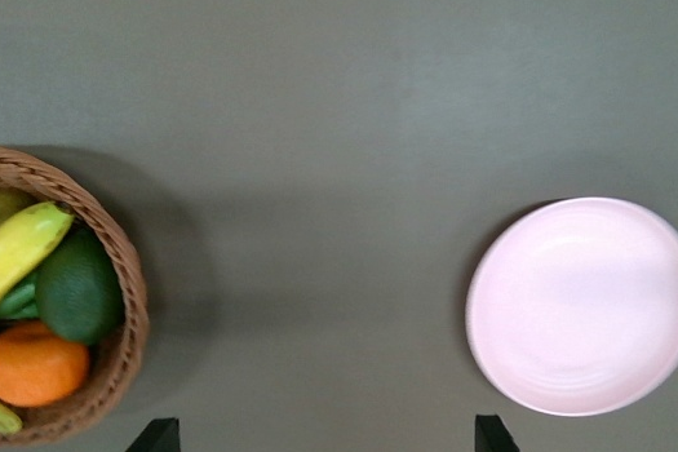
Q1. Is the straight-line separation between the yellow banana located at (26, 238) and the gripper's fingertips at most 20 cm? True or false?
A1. false

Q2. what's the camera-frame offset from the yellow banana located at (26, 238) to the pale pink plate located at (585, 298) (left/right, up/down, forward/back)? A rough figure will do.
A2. right 44 cm / down 5 cm / forward 9 cm

